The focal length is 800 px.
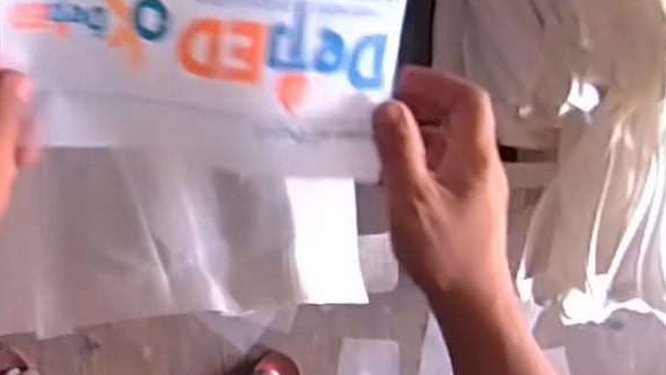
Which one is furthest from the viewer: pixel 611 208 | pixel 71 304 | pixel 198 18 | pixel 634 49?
pixel 611 208

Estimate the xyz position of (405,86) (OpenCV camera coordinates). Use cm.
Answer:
(4.1, -6.1, 51.4)

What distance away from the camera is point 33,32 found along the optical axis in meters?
0.435

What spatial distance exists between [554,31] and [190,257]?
32.6 centimetres

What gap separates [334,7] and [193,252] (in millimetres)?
192

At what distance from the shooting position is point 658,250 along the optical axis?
706mm

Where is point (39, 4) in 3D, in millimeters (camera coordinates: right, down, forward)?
(-163, -103, 433)

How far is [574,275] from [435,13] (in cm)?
25.9

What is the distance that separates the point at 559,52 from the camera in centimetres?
65.6

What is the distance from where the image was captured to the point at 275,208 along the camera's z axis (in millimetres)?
574

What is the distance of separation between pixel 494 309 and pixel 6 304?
1.009ft

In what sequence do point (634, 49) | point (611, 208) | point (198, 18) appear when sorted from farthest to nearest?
point (611, 208)
point (634, 49)
point (198, 18)

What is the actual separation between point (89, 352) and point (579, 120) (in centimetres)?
101.2

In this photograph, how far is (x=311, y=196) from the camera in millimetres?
576

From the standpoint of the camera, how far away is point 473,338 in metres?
0.469

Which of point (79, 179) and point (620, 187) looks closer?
point (79, 179)

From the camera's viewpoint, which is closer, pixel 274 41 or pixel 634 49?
pixel 274 41

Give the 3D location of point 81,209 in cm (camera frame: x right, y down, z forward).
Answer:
(-17.3, 1.4, 53.5)

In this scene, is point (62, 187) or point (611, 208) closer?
point (62, 187)

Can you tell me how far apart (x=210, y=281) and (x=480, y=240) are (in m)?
0.185

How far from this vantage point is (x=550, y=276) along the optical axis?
0.731 metres

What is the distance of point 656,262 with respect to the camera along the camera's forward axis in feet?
2.319

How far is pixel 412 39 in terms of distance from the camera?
792 millimetres
